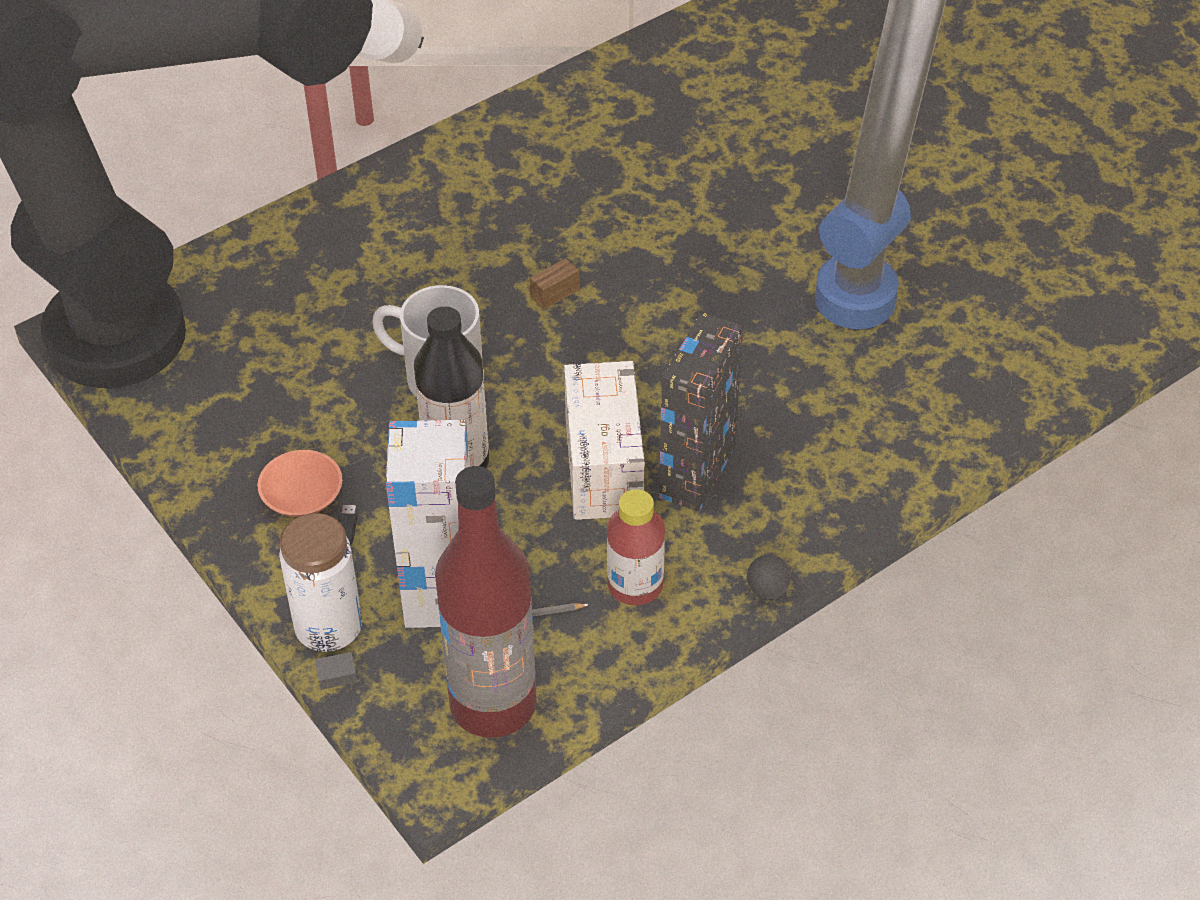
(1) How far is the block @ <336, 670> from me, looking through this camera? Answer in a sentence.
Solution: From the lens, the block @ <336, 670> is about 6.0 ft away.
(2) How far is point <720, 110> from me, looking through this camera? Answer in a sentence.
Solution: From the lens, point <720, 110> is about 7.6 ft away.
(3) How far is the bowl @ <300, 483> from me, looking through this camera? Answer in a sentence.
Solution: From the lens, the bowl @ <300, 483> is about 6.5 ft away.
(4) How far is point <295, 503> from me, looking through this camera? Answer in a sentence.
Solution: From the lens, point <295, 503> is about 6.4 ft away.
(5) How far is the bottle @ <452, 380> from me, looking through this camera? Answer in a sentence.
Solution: From the lens, the bottle @ <452, 380> is about 6.2 ft away.
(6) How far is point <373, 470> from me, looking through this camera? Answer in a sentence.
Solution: From the lens, point <373, 470> is about 6.5 ft away.
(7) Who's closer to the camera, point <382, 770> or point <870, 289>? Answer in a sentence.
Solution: In the depth comparison of point <382, 770> and point <870, 289>, the closer one is point <382, 770>.
